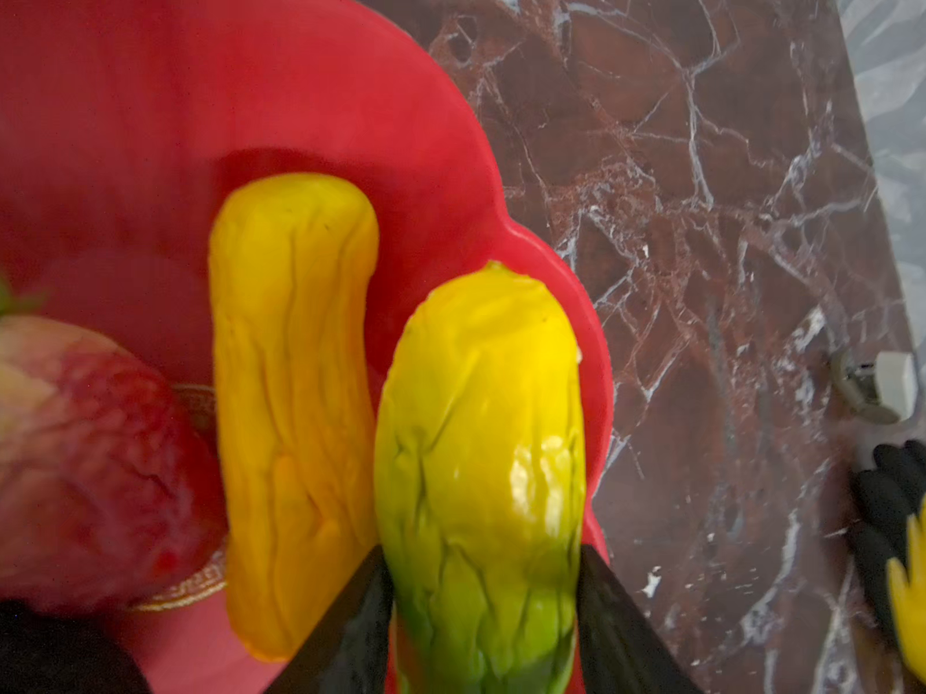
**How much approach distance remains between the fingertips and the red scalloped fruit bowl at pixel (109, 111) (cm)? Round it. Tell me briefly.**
About 5 cm, forward only.

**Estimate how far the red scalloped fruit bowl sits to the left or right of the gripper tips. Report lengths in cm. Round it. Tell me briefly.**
Should be 9 cm to the left.

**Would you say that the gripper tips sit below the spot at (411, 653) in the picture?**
No.

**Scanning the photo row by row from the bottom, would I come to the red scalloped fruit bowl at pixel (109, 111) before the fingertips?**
No.

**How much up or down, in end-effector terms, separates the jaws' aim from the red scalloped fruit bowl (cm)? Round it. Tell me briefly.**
A correction of 9 cm up.

